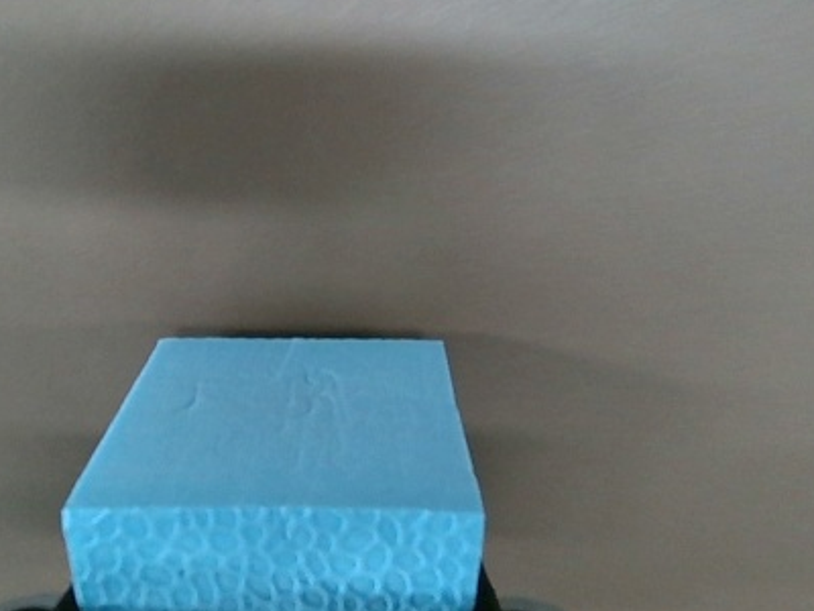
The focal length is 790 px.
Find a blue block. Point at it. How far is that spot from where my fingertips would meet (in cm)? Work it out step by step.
Where the fingertips would meet: pixel (292, 553), depth ≈ 16.4 cm
Blue block: pixel (275, 520), depth ≈ 12.0 cm
Ahead = object depth − fingertip depth = 12.0 − 16.4 = -4.4 cm
Right of the fingertips ≈ 0.0 cm
Down from the fingertips ≈ -2.2 cm
Straight-line distance = √(ahead² + right² + down²) = √((-4.4)² + 0.0² + (-2.2)²) = 4.9 cm
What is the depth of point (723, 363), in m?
0.182
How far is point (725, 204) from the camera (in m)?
0.170
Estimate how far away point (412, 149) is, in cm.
16.8
